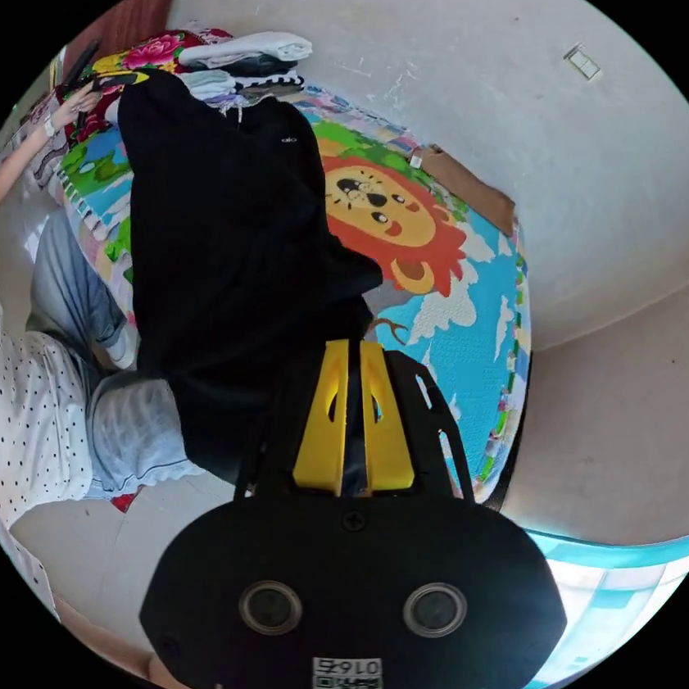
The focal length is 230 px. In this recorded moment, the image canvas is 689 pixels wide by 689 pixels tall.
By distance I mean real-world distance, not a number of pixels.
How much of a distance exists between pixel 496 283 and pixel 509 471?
1326 mm

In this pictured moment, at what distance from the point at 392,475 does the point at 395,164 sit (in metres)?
0.802

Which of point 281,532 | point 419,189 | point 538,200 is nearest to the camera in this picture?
point 281,532

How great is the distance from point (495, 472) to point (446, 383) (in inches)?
8.55

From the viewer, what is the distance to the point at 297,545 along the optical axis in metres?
0.040

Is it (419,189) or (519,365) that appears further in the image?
(419,189)

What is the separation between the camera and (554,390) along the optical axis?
110.3cm

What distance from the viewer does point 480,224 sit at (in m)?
0.593

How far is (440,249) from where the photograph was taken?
47.2 cm

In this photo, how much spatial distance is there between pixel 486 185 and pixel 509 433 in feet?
3.290

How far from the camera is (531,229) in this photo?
81.1 cm

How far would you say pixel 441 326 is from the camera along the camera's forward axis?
1.291 ft

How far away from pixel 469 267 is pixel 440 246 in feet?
0.289

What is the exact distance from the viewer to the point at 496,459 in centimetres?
35.4

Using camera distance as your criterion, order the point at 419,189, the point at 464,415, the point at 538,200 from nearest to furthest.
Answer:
the point at 464,415, the point at 419,189, the point at 538,200

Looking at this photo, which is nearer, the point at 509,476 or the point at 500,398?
the point at 500,398

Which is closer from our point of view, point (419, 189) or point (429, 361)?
point (429, 361)

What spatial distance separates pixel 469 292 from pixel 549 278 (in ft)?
3.341

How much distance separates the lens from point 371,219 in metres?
0.436

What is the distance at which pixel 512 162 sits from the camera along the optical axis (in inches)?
24.70

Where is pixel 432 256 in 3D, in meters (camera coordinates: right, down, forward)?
(0.187, -0.190, 0.452)

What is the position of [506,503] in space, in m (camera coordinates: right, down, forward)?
(0.971, 0.970, 0.988)

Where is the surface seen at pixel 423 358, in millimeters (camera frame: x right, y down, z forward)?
(129, 23, 361)
